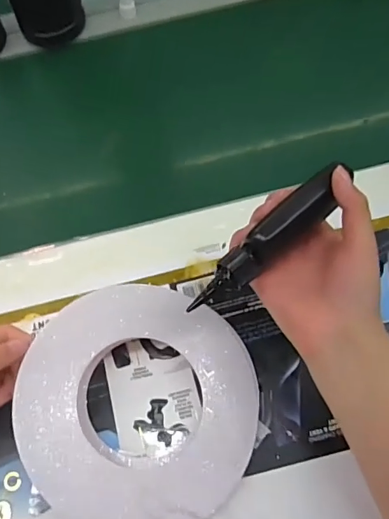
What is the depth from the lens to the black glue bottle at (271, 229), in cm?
31.4
